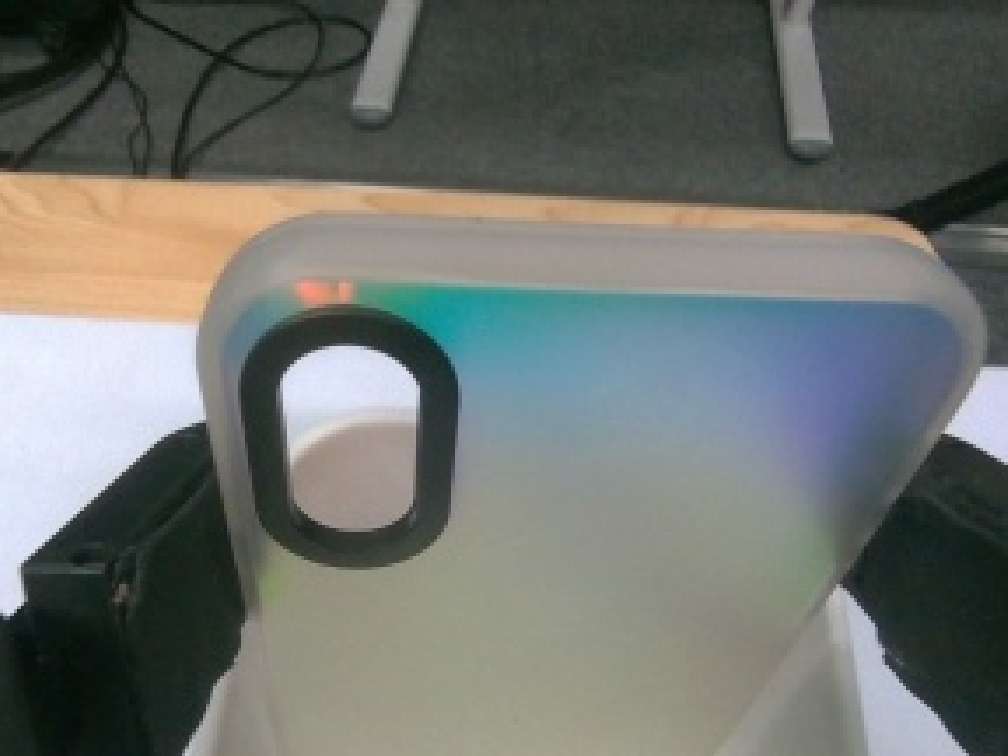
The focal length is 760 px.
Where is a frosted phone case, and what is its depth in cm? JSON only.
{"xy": [701, 393], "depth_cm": 6.6}
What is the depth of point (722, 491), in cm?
7.4
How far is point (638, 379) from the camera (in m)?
0.065
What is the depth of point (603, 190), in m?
1.281
